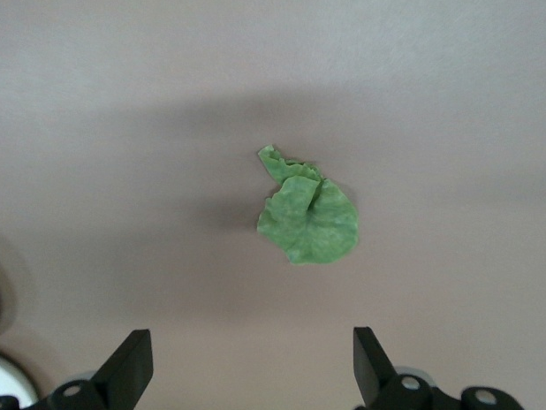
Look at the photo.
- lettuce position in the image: x=310, y=229
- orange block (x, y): not in this picture
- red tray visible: no
